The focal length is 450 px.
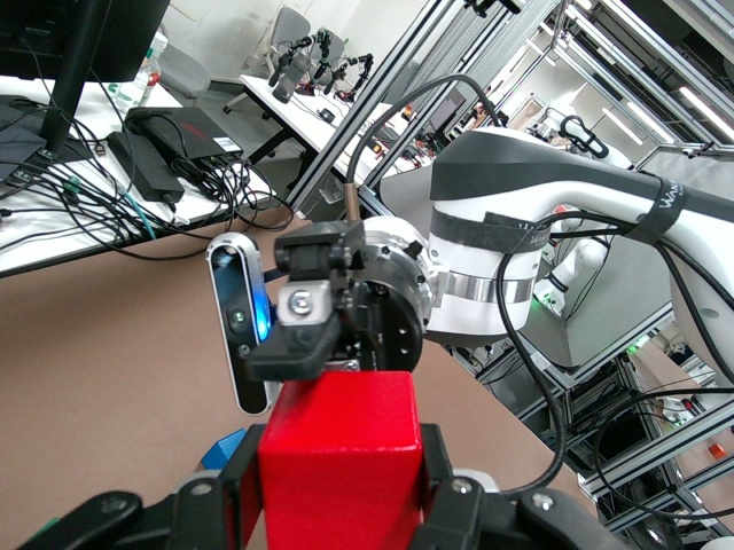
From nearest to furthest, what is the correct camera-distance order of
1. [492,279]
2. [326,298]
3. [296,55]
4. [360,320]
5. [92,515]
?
1. [92,515]
2. [326,298]
3. [360,320]
4. [492,279]
5. [296,55]

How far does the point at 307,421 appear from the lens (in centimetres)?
13.5

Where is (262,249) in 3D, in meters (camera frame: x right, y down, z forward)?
(-0.262, -0.075, 1.076)

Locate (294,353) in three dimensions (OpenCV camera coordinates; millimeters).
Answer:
(-24, 23, 138)

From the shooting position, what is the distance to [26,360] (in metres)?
0.563

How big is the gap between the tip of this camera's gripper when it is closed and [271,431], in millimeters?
41

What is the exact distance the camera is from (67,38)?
0.784 m

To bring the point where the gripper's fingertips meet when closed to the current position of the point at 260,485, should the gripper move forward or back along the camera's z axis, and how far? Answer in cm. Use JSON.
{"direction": "back", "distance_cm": 3.6}

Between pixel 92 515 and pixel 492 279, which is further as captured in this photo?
pixel 492 279

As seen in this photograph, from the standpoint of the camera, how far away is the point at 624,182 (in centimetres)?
35.0

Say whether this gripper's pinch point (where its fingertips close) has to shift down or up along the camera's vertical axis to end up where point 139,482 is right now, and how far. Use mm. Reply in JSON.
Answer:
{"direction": "down", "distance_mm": 189}

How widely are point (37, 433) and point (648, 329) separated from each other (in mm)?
1834

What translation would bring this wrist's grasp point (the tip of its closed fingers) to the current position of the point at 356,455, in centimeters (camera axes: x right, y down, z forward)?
(0.6, -1.4, -4.1)

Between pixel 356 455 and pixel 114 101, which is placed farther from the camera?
pixel 114 101

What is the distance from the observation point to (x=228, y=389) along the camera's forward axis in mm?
728

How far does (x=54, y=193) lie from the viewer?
0.775 metres

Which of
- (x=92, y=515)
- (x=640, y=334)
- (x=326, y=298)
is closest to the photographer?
(x=92, y=515)

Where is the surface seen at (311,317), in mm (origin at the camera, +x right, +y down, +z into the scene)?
(-21, 13, 156)

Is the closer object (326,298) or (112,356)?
(326,298)

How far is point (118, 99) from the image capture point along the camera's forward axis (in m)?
1.079

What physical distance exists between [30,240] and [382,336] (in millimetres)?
701

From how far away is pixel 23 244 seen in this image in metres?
0.674

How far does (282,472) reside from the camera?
125 mm

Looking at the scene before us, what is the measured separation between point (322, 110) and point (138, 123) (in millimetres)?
1308

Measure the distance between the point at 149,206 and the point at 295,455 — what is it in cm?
93.6

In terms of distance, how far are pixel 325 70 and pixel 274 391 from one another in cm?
249.7

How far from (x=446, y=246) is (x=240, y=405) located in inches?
9.28
